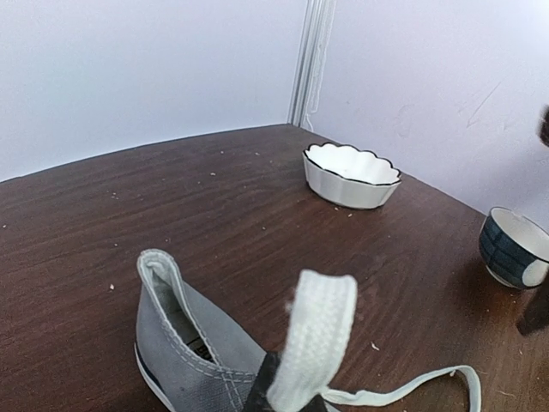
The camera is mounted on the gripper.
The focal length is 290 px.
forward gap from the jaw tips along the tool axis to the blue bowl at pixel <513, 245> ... 0.139 meters
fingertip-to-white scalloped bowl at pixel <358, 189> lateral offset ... 0.089 meters right
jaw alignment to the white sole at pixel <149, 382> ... 0.073 meters left, 0.048 meters down
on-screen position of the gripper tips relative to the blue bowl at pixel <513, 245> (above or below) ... below
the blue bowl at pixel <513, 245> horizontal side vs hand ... right
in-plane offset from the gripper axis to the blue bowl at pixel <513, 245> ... 0.238 meters right, 0.038 meters down
